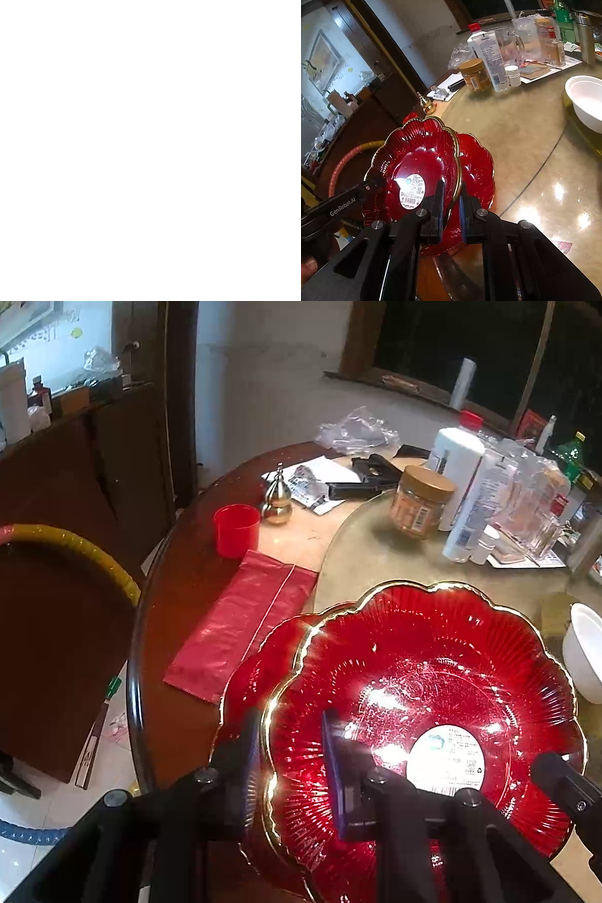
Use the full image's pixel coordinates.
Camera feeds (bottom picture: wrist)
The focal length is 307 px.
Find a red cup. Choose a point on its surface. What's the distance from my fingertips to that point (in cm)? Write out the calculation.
Where the fingertips would meet: at (292, 717), depth ≈ 13.1 cm
Red cup: at (238, 531), depth ≈ 31.1 cm
Ahead = object depth - fingertip depth = 31.1 - 13.1 = 18.0 cm
Right of the fingertips ≈ -5.8 cm
Down from the fingertips ≈ -14.8 cm
Total distance = √(ahead² + right² + down²) = √(18.0² + (-5.8)² + (-14.8)²) = 24.0 cm
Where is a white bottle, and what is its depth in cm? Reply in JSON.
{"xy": [458, 475], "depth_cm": 30.4}
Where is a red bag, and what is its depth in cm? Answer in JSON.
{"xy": [241, 619], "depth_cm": 26.9}
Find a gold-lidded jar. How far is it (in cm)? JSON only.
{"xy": [420, 503], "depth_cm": 31.9}
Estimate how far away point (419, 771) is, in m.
0.12
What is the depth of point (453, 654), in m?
0.15
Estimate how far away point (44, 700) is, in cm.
66.8
